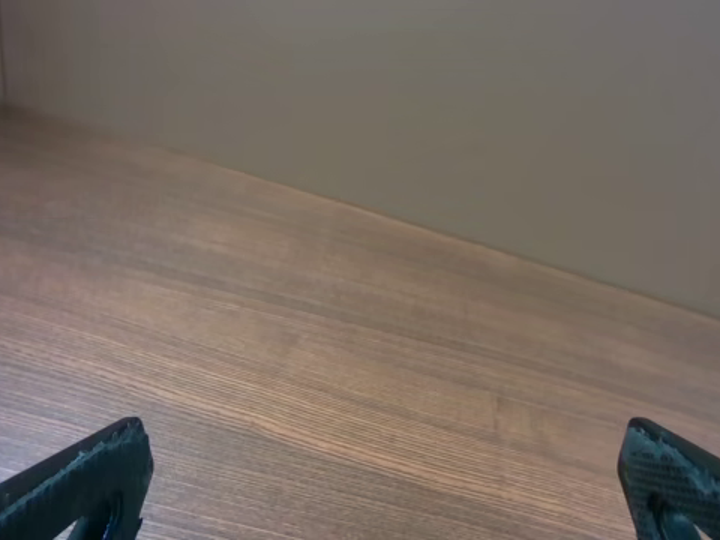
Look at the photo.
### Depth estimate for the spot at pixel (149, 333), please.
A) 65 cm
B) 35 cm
B

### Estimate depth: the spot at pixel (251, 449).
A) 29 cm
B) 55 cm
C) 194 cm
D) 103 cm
A

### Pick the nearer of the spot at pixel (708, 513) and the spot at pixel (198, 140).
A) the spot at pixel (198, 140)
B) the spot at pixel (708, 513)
B

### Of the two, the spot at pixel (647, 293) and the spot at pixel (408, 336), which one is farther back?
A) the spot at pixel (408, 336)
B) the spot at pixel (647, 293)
B

